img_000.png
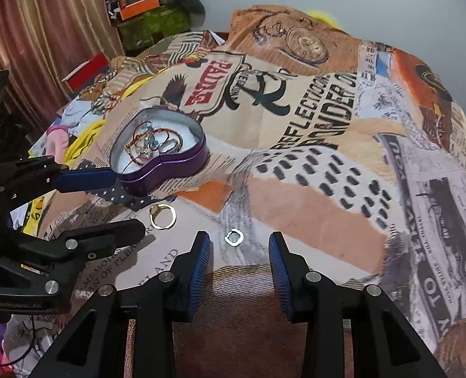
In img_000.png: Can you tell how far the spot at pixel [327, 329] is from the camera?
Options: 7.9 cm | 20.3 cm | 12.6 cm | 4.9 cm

4.9 cm

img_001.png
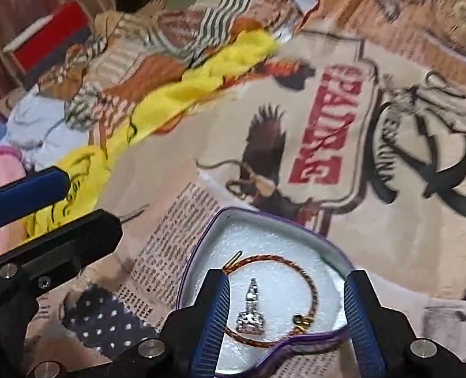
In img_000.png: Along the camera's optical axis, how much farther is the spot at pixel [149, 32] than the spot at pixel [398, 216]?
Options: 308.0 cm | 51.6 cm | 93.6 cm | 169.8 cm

93.6 cm

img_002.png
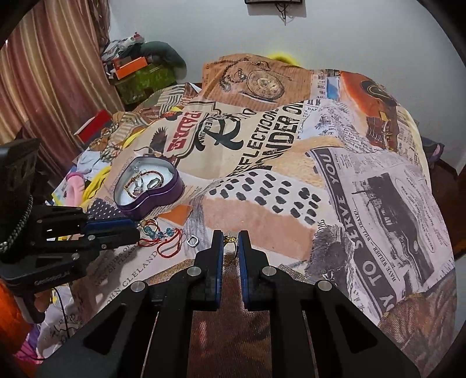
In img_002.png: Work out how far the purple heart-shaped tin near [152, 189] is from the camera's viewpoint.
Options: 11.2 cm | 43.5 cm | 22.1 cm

22.1 cm

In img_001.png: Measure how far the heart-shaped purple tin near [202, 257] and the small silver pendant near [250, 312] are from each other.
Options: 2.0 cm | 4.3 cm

4.3 cm

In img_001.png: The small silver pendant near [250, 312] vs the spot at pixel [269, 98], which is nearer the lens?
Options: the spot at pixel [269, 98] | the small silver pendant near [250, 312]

the small silver pendant near [250, 312]

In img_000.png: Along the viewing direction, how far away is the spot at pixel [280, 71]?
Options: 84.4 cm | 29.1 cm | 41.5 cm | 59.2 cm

41.5 cm

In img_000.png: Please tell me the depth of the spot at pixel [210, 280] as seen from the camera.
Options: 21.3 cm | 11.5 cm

11.5 cm

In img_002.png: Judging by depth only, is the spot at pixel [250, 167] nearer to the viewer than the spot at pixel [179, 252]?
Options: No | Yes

No

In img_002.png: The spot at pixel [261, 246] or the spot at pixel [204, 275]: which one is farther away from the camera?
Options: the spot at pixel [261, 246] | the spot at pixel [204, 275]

the spot at pixel [261, 246]

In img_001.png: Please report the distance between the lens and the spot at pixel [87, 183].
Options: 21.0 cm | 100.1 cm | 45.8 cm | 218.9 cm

45.8 cm

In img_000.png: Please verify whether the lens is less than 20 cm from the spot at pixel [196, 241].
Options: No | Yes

Yes

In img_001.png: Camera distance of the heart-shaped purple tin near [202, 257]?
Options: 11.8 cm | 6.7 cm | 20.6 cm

20.6 cm

